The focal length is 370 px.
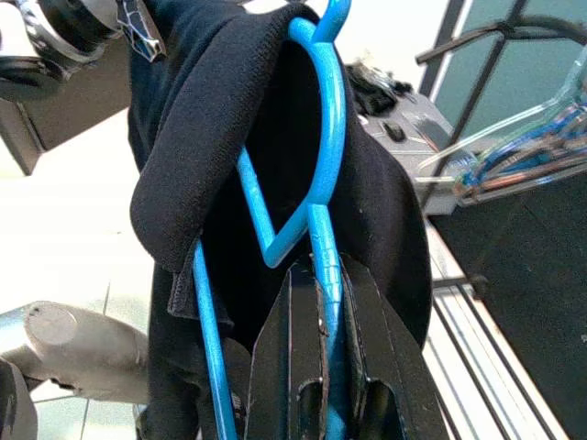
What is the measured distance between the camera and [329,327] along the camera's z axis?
0.259 ft

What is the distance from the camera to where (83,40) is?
11.64 inches

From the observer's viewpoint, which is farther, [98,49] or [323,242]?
[98,49]

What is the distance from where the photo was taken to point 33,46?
0.293m

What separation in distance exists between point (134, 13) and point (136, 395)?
1.579 ft

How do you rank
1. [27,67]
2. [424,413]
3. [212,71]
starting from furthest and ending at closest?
1. [27,67]
2. [212,71]
3. [424,413]

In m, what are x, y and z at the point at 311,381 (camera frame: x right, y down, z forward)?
(0.003, 0.029, 0.064)

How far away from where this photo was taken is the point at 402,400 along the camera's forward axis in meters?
0.062

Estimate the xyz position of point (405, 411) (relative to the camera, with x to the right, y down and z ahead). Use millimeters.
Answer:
(19, 32, 62)

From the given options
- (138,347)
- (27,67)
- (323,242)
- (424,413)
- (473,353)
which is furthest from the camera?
(473,353)

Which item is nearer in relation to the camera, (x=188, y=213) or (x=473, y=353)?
(x=188, y=213)

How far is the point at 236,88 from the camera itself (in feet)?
0.446

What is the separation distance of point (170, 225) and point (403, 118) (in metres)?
1.109

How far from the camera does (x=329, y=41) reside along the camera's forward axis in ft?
0.369

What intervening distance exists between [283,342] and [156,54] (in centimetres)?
20.9

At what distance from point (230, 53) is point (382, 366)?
11.9cm

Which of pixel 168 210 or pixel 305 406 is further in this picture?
pixel 168 210

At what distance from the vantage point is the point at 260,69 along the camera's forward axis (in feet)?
0.429

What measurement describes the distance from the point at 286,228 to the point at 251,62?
0.196 ft

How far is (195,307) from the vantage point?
17.6 centimetres

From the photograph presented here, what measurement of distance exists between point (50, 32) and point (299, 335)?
32.8 centimetres

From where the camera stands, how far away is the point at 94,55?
31.2 centimetres

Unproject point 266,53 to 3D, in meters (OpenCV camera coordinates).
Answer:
(-0.009, -0.056, 0.129)
